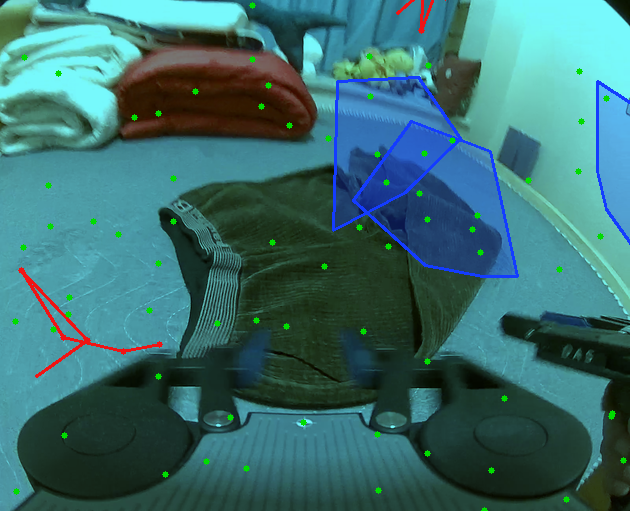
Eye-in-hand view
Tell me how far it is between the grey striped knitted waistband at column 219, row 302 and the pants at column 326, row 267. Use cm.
15.3 cm

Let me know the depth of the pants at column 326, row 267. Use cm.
39.0 cm

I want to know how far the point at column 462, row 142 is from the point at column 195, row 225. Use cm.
145.1 cm

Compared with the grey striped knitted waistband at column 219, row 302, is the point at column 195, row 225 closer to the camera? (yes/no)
no

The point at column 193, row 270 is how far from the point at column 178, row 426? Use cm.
31.8 cm

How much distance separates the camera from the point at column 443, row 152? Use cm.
111.3 cm

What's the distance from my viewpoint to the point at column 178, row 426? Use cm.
5.4 cm

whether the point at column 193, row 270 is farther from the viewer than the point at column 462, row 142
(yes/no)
no

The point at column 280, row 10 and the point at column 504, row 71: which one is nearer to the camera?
the point at column 280, row 10

